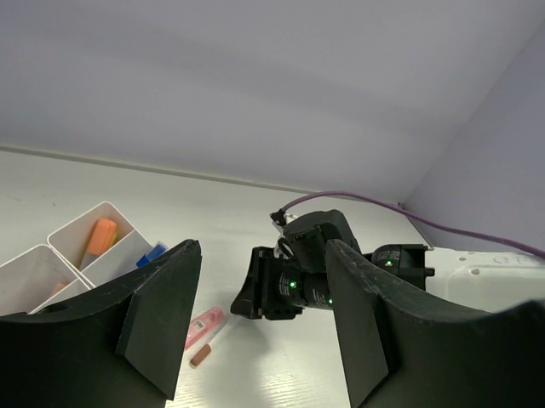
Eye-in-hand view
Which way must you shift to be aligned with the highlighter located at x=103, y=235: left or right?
left
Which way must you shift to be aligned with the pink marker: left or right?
left
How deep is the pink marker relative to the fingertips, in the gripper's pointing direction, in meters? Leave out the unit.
0.098
